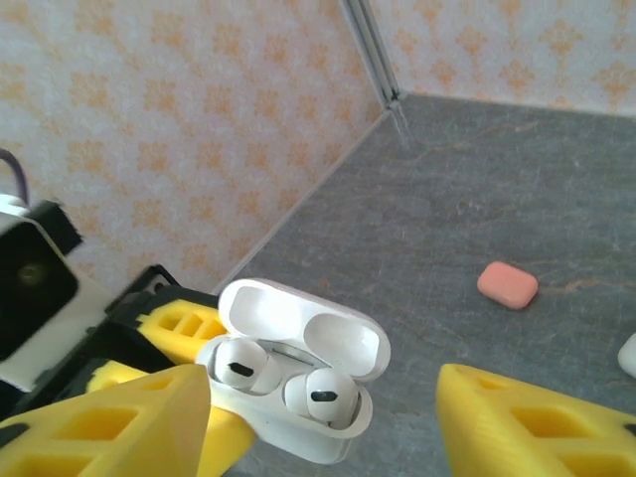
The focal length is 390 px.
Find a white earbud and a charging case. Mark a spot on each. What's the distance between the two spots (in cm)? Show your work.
White earbud: at (323, 395), depth ≈ 11.5 cm
Charging case: at (310, 333), depth ≈ 12.9 cm
Gap in the image plane ≈ 1.5 cm
Depth gap = 12.9 - 11.5 = 1.4 cm
Total distance = √(gap in the image plane² + depth gap²) = √(1.5² + 1.4²) = 2.1 cm
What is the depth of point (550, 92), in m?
0.61
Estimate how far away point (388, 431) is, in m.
0.41
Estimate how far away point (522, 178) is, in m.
0.54
